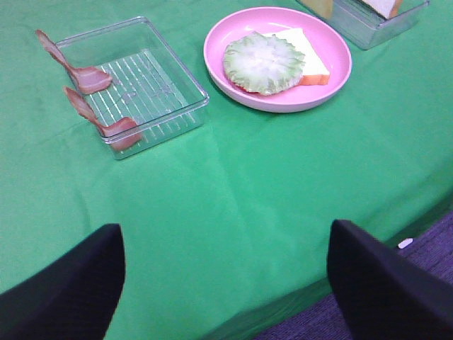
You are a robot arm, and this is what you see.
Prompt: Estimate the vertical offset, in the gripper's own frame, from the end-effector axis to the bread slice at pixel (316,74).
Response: Up 0.3 cm.

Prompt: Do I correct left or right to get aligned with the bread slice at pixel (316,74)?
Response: Right.

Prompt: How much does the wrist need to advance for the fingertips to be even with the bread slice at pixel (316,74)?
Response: 39.0 cm.

